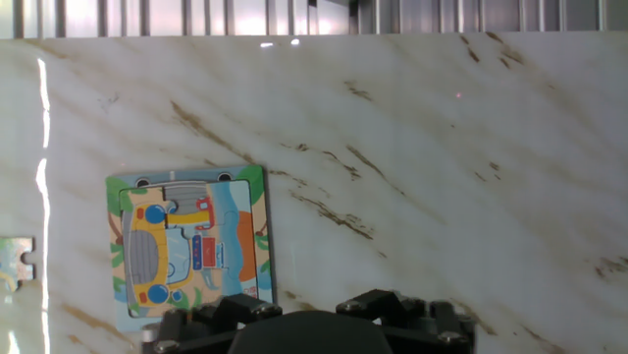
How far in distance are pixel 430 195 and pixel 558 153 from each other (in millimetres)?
129

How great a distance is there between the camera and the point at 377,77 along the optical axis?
1.398 ft

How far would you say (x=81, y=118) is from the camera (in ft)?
1.381

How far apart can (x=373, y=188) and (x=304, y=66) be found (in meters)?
0.134

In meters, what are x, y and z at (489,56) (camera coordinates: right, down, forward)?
(0.165, -0.111, 0.427)

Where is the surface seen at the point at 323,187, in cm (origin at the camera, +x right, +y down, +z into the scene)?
(0.6, 1.4, 42.5)

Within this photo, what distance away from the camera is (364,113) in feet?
1.398

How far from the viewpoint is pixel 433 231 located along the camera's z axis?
1.399 feet

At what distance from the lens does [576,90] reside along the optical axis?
0.428 metres

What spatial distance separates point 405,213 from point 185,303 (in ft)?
0.736

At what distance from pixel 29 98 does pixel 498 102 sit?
0.446 metres

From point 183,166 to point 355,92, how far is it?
18.0cm

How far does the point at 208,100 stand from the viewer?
1.389 ft

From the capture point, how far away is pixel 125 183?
1.372 feet

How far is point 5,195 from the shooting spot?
41.9 cm

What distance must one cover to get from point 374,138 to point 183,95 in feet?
0.611

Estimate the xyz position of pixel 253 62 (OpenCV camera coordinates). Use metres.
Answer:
(-0.061, -0.105, 0.424)

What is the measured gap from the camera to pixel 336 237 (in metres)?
0.425
